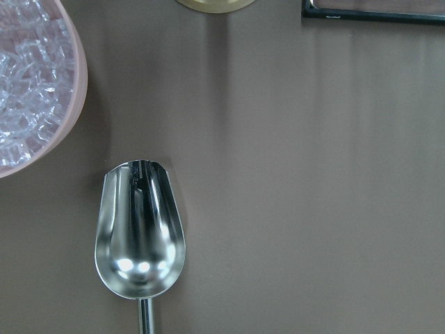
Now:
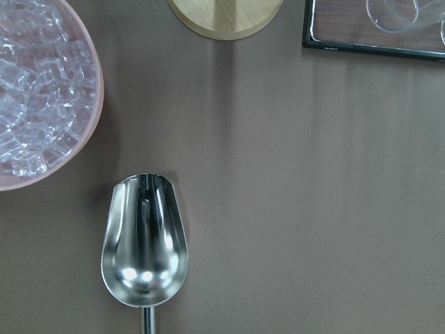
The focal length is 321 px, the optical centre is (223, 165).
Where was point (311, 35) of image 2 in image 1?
[311, 3]
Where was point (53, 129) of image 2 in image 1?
[36, 115]
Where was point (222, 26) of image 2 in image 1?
out of view
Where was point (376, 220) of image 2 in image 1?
[387, 203]
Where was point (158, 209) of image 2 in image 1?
[152, 198]
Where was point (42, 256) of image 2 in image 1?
[37, 249]
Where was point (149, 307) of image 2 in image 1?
[146, 298]
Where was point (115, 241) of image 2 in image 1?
[108, 231]
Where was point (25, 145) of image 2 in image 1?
[8, 134]
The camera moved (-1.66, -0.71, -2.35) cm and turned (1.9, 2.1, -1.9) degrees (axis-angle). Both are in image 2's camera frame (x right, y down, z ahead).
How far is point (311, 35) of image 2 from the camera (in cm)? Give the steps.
Same point in image 1: (311, 3)
Lens distortion: small
With the camera's turn undone = (311, 3) rotated by (-1.9, -2.1, 1.9) degrees = (302, 20)
Disparity in y = 20 − 35 = -15 px
Pixels from centre = 20 − 165 = -145 px
Depth = (focal length × move down − pixels from centre × move ahead) / disparity = (321 × (-0.71) − (-145) × (-2.35)) / (-15) = (-227.91 − 340.75) / (-15) = -568.66 / (-15) = 37.9 cm
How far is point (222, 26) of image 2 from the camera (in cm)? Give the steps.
Same point in image 1: out of view, so can't triangulate
Depth by eye ≈ 37.7 cm
